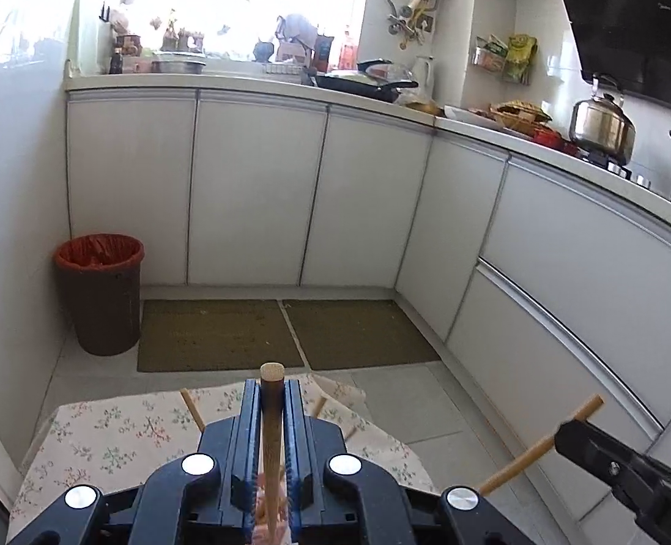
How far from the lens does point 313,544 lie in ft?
0.205

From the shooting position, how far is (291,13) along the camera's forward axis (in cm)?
119.6

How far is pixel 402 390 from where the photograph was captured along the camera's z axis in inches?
43.91

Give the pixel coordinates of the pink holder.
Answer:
(260,542)

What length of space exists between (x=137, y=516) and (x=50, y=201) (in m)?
1.081

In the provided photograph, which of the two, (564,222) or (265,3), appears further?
(265,3)

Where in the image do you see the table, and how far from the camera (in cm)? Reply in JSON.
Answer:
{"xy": [79, 451], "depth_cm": 41.0}

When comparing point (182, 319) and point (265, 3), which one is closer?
point (182, 319)

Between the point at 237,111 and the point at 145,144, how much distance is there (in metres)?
0.294

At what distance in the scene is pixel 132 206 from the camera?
3.424 ft

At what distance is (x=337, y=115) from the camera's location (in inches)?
45.04

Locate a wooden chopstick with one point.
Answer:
(273, 438)

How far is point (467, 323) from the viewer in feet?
3.720

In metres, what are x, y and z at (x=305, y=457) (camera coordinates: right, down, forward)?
(-0.006, 0.042, 0.079)

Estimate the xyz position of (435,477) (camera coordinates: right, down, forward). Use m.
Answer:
(0.270, 0.503, 0.829)

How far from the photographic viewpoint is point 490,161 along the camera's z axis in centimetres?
103.3

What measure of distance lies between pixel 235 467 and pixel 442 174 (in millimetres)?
1305

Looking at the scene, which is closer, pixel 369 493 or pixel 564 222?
pixel 369 493

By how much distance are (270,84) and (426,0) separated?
43.87 inches

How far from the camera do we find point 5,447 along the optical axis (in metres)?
0.475
